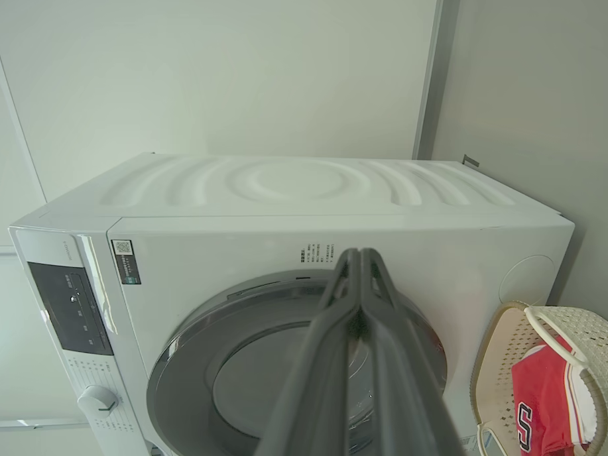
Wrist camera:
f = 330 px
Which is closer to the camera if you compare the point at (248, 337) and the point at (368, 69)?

It's the point at (248, 337).

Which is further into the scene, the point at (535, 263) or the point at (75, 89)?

The point at (75, 89), by depth.

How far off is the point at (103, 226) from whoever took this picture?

Looks like 46.1 cm.

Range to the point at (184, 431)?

50.7 cm.

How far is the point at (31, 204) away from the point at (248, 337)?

Straight line: 87.6 cm.

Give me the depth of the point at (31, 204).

Roughly 99.9 cm.

